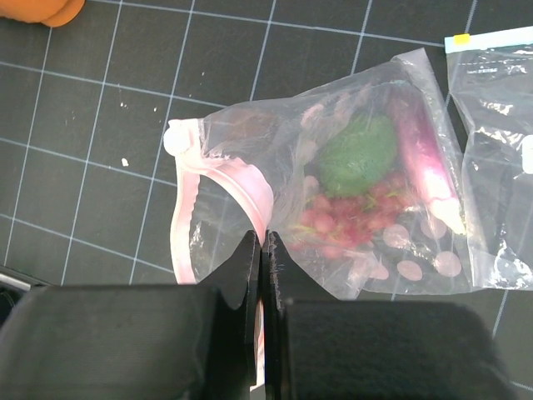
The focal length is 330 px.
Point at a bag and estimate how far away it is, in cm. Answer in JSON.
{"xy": [489, 64], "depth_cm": 33.0}
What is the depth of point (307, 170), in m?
0.363
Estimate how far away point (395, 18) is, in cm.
35.3
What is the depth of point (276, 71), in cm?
38.3
